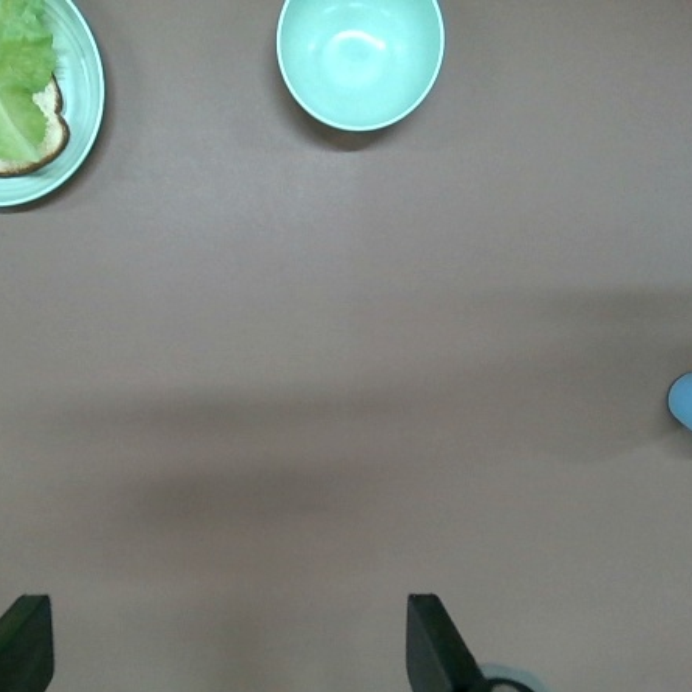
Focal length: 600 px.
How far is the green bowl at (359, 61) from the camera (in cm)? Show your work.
Real size ≈ 13.2 cm
Edge pixels: (280, 65), (440, 65)
Size in the image = 440 - 280 = 160 px
Distance from the camera = focal length * real size / size in the image = 600 * 13.2 / 160 = 49.5 cm
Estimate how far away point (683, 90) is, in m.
0.553
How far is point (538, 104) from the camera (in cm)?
54.9
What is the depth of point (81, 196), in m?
0.545
